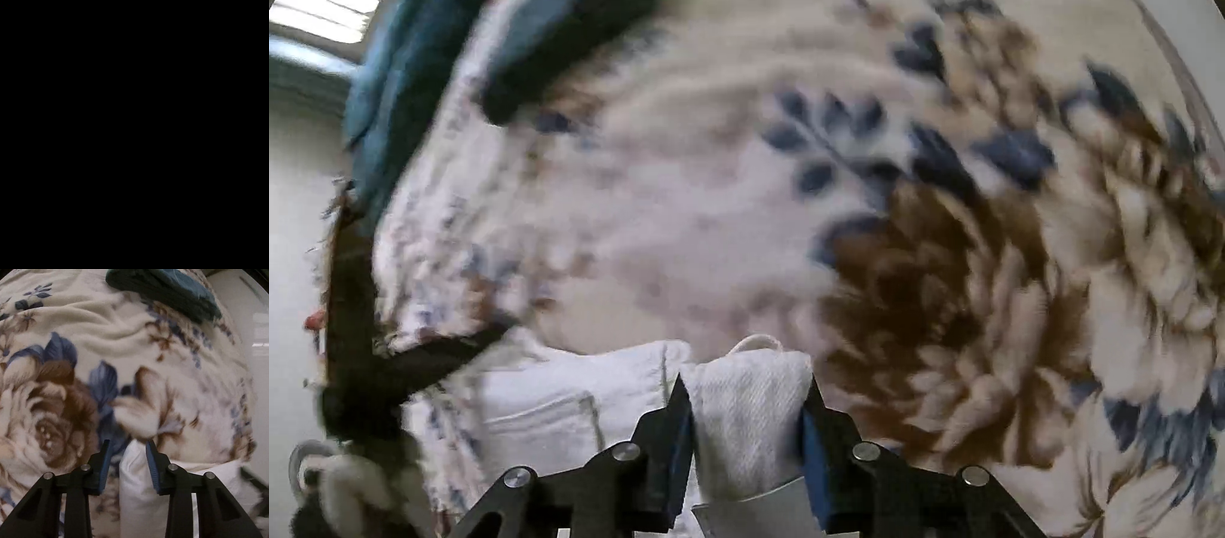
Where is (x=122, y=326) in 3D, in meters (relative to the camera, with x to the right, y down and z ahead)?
(-0.016, -0.111, 0.159)

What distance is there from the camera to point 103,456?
0.09 meters

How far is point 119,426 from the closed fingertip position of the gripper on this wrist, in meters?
0.02

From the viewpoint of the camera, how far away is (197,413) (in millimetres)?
197

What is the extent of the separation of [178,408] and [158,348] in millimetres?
93

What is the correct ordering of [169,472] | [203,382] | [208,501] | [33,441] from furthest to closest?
[203,382], [33,441], [169,472], [208,501]

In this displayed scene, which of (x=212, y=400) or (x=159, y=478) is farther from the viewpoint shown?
(x=212, y=400)

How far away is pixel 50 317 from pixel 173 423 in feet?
0.74

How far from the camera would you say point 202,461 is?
191 mm

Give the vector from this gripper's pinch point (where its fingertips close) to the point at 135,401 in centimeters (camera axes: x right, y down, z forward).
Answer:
(0.8, -4.4, 2.5)

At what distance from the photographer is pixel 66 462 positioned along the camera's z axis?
0.366 ft

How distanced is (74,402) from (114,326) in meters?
0.12

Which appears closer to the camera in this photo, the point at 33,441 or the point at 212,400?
the point at 33,441

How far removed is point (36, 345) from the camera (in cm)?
10.6

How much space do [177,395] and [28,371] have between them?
19.9cm

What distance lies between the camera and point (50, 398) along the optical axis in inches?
4.45

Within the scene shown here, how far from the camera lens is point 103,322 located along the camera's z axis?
147mm

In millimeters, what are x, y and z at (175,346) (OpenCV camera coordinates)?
(70, -97, 193)

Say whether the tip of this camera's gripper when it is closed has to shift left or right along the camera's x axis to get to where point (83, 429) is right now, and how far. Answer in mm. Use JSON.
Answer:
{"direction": "left", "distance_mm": 48}

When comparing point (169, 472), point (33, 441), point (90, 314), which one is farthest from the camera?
point (90, 314)

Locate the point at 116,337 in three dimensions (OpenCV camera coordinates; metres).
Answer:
(-0.024, -0.090, 0.154)

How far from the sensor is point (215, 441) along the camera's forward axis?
213 millimetres

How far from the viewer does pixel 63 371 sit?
0.402 ft

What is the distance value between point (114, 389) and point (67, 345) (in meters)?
0.08

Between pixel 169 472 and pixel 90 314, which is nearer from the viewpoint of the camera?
pixel 169 472

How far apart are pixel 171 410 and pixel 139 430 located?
0.183 ft

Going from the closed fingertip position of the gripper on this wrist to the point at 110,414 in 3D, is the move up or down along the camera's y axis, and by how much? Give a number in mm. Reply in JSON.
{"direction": "up", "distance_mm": 28}
